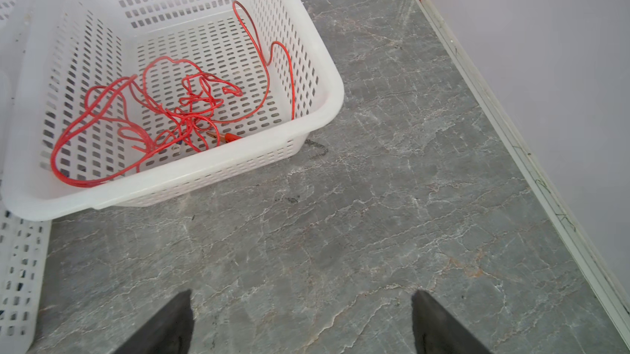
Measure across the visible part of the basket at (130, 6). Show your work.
Physical span ≈ 27.9 cm
Opposite edges: (21, 83), (342, 83)
Span in pixels = 342 - 21 = 321 px
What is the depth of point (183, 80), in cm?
33.9
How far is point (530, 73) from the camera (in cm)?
31.6
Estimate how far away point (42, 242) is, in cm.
24.5
